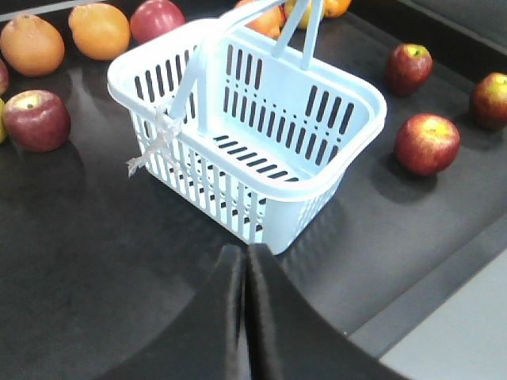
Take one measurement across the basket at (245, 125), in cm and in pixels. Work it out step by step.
Real size: about 24.4 cm
Edge pixels: (160, 179), (336, 68)
Apparent size = sqrt((336 - 160)^2 + (179 - 68)^2) = 208 px
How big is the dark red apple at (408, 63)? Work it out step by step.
Real size: about 8.0 cm
Edge pixels: (408, 43), (408, 94)
Apparent size = 94 - 43 = 51 px
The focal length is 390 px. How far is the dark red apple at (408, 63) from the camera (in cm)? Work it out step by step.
Distance = focal length * real size / apparent size = 390 * 8.0 / 51 = 61.2 cm
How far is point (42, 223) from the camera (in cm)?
45.8
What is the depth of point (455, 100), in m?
0.66
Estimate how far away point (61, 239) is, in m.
0.45
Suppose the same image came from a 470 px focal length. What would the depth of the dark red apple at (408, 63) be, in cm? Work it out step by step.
Distance = focal length * real size / apparent size = 470 * 8.0 / 51 = 73.7 cm
